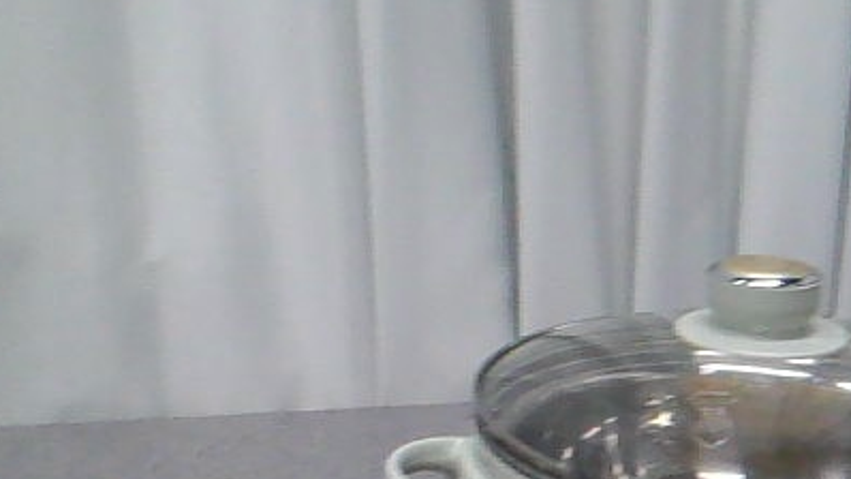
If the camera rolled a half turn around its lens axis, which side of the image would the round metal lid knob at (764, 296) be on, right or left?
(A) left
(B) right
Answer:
A
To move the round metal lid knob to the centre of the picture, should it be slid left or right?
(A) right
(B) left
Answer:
B
